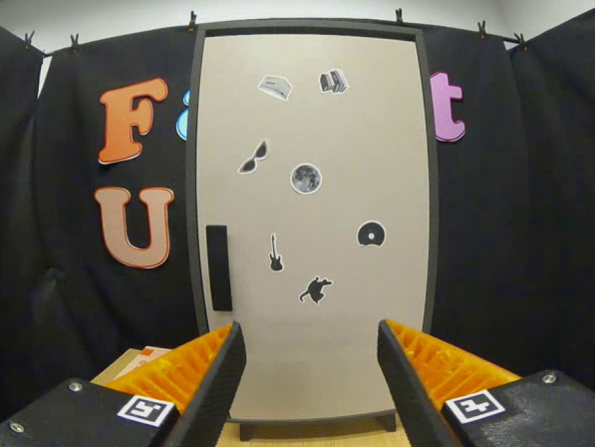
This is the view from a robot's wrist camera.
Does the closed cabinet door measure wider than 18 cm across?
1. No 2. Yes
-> 2
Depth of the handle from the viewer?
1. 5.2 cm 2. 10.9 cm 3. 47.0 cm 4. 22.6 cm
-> 3
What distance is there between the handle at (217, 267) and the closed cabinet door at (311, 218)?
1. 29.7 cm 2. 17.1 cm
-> 2
